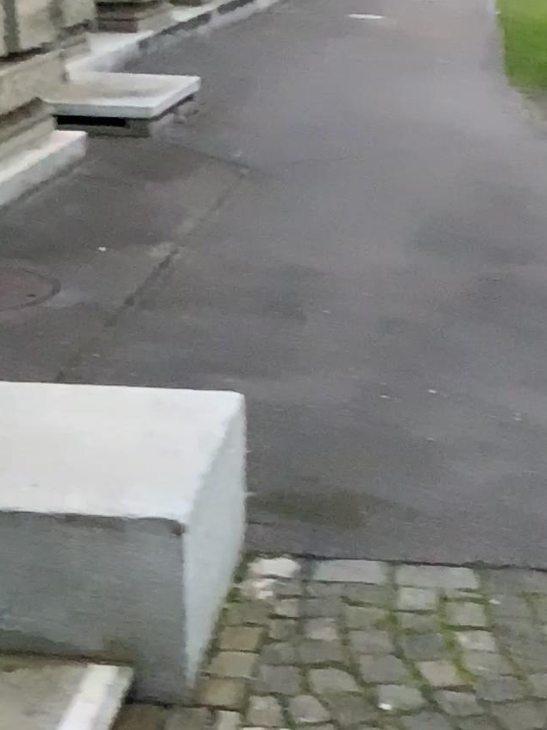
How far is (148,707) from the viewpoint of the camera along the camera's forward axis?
2.70 m

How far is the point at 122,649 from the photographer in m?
2.70

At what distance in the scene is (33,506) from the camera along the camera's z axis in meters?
2.65

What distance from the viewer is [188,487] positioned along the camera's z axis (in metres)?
2.75

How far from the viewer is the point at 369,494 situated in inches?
144

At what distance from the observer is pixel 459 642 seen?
9.73 feet
